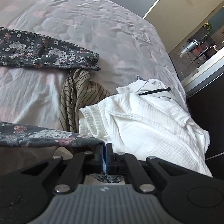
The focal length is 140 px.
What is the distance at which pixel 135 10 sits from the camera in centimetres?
156.3

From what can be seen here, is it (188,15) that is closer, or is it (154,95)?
(154,95)

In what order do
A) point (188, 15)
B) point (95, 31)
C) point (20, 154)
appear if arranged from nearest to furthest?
point (20, 154)
point (95, 31)
point (188, 15)

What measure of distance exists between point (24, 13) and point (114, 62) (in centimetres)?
45.1

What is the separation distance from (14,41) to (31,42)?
5.9 cm

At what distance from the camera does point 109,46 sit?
56.0cm

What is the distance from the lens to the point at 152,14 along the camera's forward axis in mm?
1540

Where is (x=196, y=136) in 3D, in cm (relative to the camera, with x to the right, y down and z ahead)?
(24.8, 7.3, 36.9)

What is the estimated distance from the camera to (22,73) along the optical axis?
325 millimetres

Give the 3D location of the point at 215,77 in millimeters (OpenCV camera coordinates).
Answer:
(1230, -406, 1347)

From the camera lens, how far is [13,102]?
0.935 ft

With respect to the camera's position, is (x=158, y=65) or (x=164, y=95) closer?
(x=164, y=95)

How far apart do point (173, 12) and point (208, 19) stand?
2.097ft

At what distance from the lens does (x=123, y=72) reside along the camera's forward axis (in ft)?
1.746

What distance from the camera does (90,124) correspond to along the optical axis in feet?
1.119

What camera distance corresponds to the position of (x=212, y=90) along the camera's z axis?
137.0 cm

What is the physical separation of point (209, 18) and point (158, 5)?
34.78 inches

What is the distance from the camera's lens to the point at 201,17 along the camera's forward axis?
4.784ft

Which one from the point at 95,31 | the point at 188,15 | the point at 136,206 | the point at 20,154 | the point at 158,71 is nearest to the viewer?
the point at 136,206

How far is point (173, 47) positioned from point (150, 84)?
2019mm

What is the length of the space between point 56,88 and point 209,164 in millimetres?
1578

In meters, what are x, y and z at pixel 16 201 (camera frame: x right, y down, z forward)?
(-0.038, 0.036, 0.040)

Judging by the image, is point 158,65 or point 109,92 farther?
point 158,65
